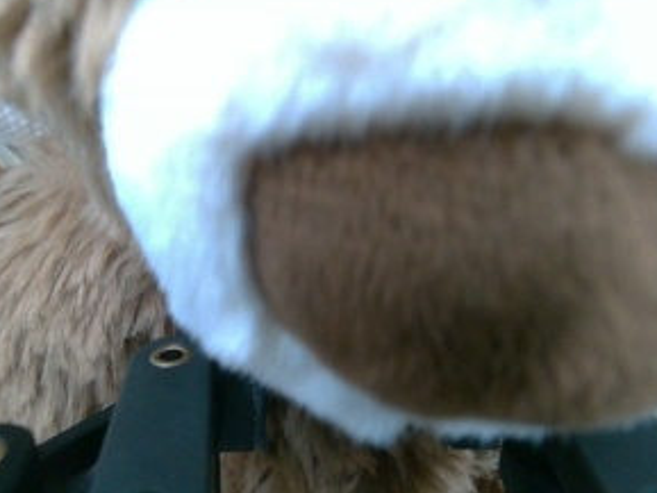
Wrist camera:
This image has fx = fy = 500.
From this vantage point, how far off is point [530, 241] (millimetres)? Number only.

48

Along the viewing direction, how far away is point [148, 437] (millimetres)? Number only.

61

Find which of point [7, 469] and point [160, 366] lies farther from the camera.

point [160, 366]

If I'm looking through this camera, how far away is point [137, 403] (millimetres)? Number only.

68

